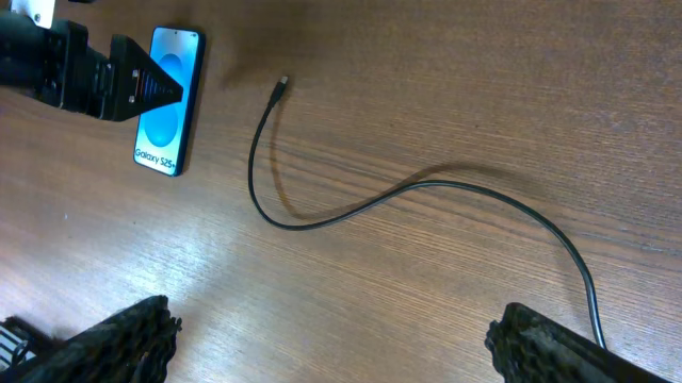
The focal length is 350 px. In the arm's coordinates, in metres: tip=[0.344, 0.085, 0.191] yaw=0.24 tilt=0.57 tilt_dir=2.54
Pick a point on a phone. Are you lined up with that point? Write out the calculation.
Phone: pixel (178, 44)
Where the gripper would land: (435, 230)
Error right in the image ≈ -0.270 m
Error up in the image ≈ 0.190 m
Image right, in the arm's axes = (cos(yaw), sin(yaw)) = (cos(0.24), sin(0.24)) = (0.971, 0.238)
Image up, in the arm's axes = (-sin(yaw), cos(yaw)) = (-0.238, 0.971)
Move = error right × image right + error up × image up = -0.270 × (0.971, 0.238) + 0.190 × (-0.238, 0.971) = (-0.307, 0.120) m
Goal = tip + move = (0.344, 0.085) + (-0.307, 0.120) = (0.037, 0.205) m
Distance to move = √((-0.307)² + 0.120²) = 0.330 m
Lined up (within 0.02 m)? 0.330 ≥ 0.02, so no
